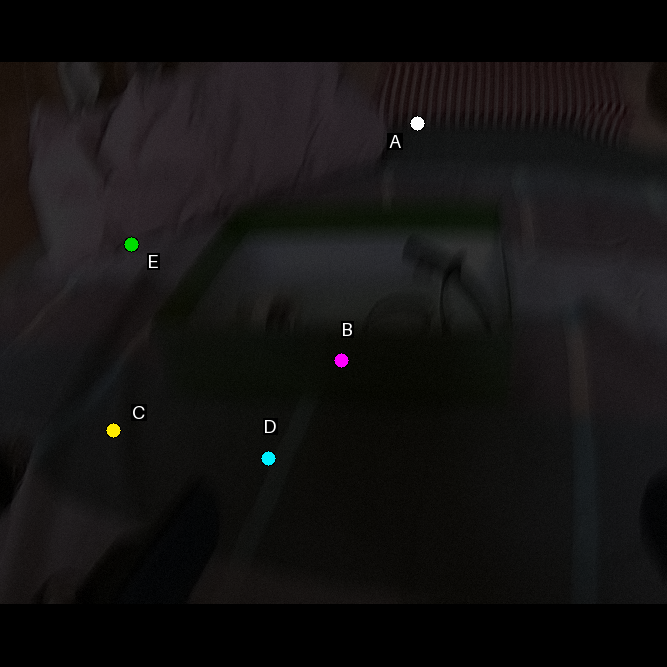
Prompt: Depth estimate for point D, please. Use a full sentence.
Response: The estimated depth of point D from the camera is 35.3 cm.

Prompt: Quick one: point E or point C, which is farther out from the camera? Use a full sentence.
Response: Comparing how far point C and point E are from the camera, the farther is point E.

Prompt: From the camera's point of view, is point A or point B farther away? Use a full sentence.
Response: Looking at point B and point A, the one further back is point A.

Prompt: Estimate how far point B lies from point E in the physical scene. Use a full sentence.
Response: Going straight from point E to point B covers 44.2 cm.

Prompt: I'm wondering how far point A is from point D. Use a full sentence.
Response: As the crow flies, point D to point A is 83.1 cm.

